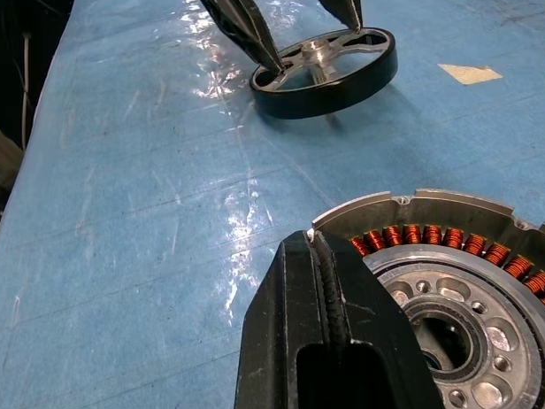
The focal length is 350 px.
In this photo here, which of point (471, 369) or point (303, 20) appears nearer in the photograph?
point (471, 369)

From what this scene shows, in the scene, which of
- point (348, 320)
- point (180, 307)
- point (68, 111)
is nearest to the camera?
point (348, 320)

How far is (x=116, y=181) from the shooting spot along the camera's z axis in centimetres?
20.0

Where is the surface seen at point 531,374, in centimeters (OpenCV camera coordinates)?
(6.7, 4.4, 9.0)

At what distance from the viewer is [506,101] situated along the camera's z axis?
198 mm

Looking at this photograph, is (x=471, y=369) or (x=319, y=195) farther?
(x=319, y=195)

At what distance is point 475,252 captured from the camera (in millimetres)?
114

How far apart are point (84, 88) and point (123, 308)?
0.695 feet

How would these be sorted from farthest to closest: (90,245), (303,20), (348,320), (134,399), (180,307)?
(303,20) → (90,245) → (180,307) → (134,399) → (348,320)

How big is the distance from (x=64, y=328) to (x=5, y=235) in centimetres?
7.4

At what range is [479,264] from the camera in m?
0.110

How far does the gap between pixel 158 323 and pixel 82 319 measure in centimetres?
3.4

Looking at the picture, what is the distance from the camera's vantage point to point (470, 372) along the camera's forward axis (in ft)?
0.301

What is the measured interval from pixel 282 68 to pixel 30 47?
78.1 cm

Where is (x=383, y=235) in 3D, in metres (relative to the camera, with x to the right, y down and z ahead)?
(0.040, 0.011, 0.128)

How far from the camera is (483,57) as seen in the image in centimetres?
23.6

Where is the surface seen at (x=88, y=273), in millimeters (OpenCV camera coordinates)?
(-84, 32, 159)

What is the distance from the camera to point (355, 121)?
203 mm

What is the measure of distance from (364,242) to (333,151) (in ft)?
0.243

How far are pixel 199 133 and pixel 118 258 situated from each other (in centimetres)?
9.5

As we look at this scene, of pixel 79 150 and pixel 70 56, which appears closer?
pixel 79 150

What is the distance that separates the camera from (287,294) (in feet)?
0.222

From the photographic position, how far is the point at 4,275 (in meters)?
0.163
